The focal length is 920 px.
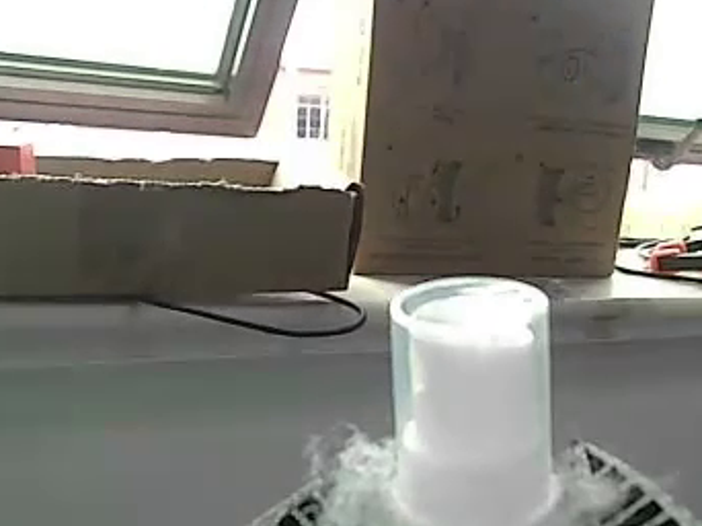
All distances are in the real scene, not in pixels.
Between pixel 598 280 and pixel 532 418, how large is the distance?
0.51 meters

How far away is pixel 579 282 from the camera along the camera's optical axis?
0.58 m

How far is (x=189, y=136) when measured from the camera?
101.1 cm

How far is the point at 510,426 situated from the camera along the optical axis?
0.342 feet

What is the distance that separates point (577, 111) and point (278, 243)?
23.4 cm

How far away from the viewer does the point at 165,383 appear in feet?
1.53

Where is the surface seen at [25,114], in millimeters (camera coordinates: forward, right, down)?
(948, -313, -142)

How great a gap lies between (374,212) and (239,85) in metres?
0.48

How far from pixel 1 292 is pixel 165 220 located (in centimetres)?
7.5

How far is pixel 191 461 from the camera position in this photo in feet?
1.57

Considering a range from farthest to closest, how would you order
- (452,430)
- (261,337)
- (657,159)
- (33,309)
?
(657,159) → (261,337) → (33,309) → (452,430)

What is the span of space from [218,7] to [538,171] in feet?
1.64

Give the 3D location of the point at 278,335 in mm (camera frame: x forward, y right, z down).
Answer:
(454, -35, 36)

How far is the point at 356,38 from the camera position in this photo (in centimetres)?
54.3

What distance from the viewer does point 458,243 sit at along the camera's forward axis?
1.826ft

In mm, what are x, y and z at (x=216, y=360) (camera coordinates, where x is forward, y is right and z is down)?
(475, -68, 50)

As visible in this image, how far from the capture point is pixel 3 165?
431 millimetres

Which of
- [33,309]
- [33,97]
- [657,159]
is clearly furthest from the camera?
[657,159]

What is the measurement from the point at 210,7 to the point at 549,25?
49.0 cm

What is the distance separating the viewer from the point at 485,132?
550 mm

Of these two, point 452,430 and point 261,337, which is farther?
point 261,337

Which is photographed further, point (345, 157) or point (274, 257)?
point (345, 157)

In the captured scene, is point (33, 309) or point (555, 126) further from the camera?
point (555, 126)
